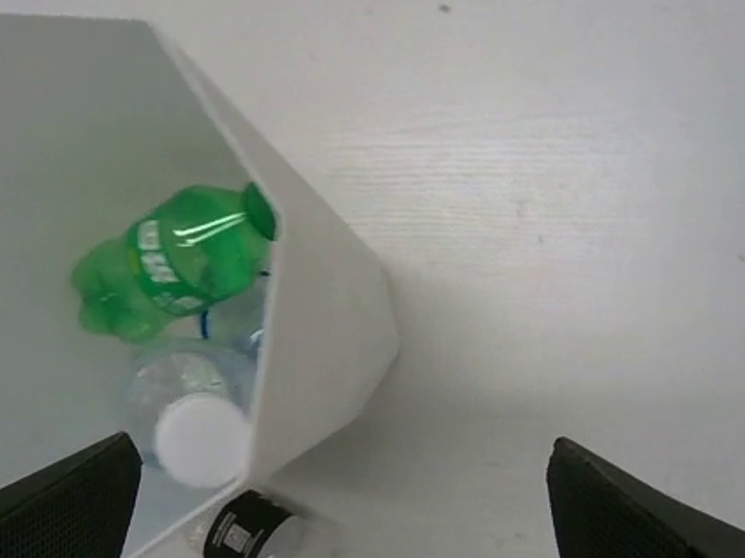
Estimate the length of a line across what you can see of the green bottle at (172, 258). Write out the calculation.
True size ~ 5.5 cm
Opposite edges: (149, 213), (198, 310)
Size in pixels = sqrt((198 - 149)**2 + (310 - 213)**2) = 109 px
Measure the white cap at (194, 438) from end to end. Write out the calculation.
True size ~ 3.0 cm
Opposite edges: (155, 435), (248, 444)
Size in pixels = sqrt((248 - 155)**2 + (444 - 435)**2) = 93 px
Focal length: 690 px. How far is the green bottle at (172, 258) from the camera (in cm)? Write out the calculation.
Distance = focal length * true size / size in pixels = 690 * 5.5 / 109 = 34.8 cm
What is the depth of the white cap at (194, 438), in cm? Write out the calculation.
Distance = focal length * true size / size in pixels = 690 * 3.0 / 93 = 22.3 cm
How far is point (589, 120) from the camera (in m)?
0.459
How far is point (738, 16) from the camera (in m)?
0.431
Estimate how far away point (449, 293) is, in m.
0.489
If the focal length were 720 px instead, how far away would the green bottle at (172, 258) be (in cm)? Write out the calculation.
Distance = focal length * true size / size in pixels = 720 * 5.5 / 109 = 36.3 cm
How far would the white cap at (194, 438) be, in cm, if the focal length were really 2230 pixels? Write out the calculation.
Distance = focal length * true size / size in pixels = 2230 * 3.0 / 93 = 71.9 cm
